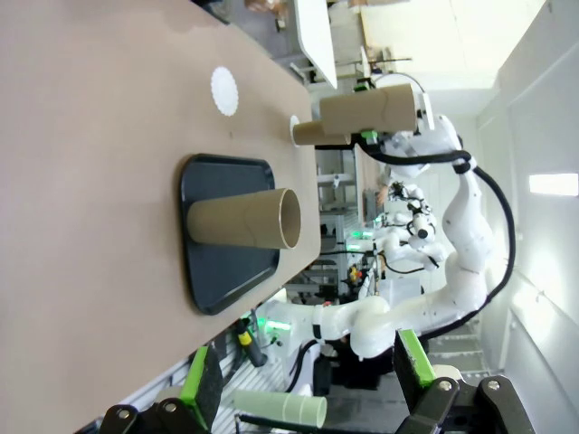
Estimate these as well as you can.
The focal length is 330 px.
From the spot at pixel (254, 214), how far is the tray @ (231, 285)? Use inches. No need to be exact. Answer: 9 in
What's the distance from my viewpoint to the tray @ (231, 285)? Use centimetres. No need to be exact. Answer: 61 cm
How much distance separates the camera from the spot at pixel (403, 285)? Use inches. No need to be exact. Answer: 105 in
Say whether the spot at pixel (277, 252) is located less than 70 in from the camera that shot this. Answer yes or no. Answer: Yes
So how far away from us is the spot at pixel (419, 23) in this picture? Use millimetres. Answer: 3341 mm
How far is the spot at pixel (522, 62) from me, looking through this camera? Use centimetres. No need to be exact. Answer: 270 cm
